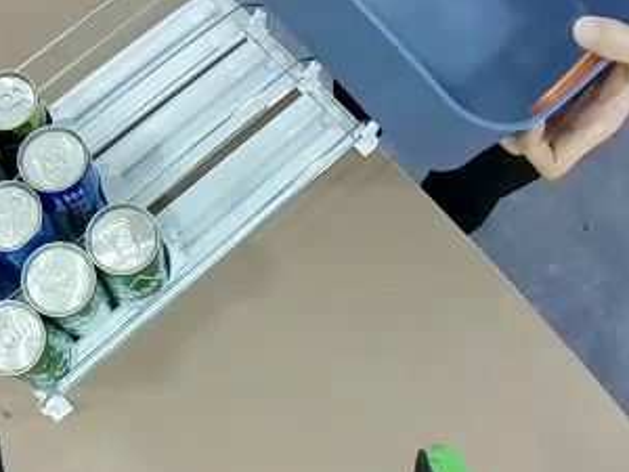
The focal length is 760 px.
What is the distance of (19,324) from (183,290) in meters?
0.182

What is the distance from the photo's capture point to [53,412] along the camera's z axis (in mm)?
579

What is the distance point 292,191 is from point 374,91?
0.820ft

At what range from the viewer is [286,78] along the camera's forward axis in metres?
0.697

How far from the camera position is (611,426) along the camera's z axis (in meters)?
0.667

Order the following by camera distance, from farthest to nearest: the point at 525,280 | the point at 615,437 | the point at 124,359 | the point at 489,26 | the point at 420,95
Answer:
1. the point at 525,280
2. the point at 615,437
3. the point at 124,359
4. the point at 489,26
5. the point at 420,95

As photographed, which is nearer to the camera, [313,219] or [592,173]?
[313,219]

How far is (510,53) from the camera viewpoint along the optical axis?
492 millimetres

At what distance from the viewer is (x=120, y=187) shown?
2.134 ft

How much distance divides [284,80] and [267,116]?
3.9 cm

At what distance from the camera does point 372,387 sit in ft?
2.112

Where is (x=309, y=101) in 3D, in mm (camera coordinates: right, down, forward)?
(-3, -125, 694)

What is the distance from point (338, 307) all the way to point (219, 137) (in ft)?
0.610

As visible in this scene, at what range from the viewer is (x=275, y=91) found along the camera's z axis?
693 millimetres

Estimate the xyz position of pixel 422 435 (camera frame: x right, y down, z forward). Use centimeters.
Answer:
(9.7, 17.2, 63.9)

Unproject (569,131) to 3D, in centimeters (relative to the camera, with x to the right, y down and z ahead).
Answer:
(15.6, -6.3, 43.8)

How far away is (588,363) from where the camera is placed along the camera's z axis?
5.460 ft

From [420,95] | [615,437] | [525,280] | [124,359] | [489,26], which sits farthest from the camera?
[525,280]

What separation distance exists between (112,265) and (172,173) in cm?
18.0

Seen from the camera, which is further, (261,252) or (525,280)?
(525,280)

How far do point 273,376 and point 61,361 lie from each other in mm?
180

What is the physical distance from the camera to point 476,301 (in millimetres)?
677

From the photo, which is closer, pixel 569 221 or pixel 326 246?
pixel 326 246
